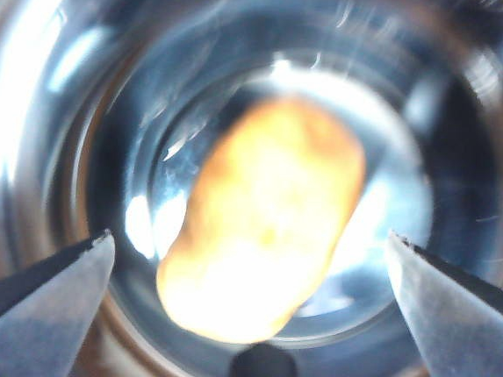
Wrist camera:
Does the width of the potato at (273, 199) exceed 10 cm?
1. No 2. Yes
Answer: 1.
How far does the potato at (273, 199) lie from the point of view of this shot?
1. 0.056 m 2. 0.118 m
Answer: 2.
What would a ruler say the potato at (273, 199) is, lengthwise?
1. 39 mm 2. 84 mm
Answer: 2.
